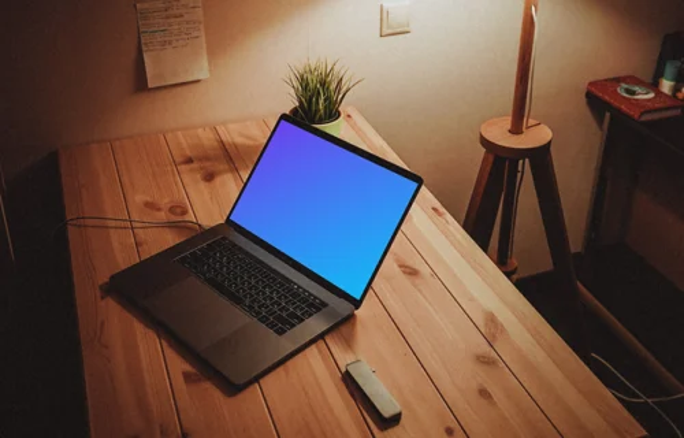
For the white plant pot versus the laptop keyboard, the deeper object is the white plant pot.
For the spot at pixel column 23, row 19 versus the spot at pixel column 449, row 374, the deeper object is the spot at pixel column 23, row 19.
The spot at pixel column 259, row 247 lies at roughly 1.78 m from the camera.
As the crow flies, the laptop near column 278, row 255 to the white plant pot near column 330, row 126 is 0.33 m.
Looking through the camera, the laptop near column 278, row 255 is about 1.75 m away.
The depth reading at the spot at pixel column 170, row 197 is 1.91 m.
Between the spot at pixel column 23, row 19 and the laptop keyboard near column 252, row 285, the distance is 0.66 m.
